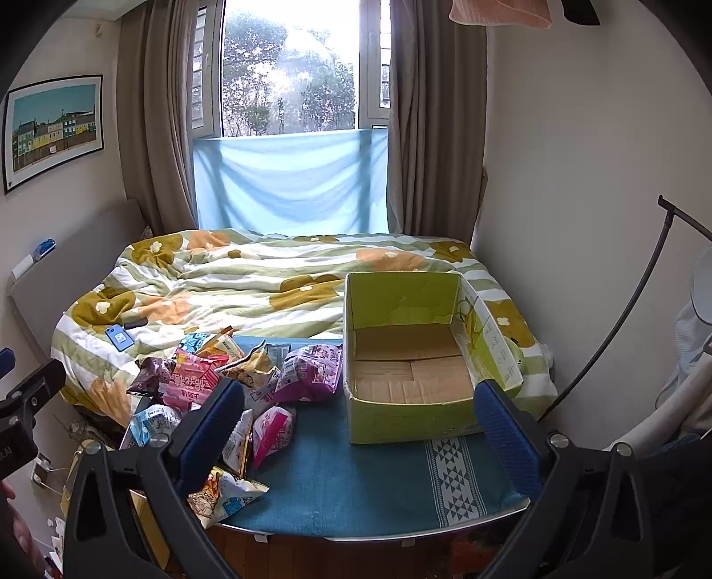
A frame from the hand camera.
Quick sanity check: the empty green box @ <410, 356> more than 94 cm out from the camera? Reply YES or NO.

NO

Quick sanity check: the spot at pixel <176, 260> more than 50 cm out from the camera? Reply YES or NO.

YES

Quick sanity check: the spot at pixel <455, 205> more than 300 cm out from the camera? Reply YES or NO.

NO

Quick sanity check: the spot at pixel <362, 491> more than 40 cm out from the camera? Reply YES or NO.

NO

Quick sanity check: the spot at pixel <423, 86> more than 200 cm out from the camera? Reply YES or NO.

NO

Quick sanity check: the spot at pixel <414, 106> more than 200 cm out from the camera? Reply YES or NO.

NO

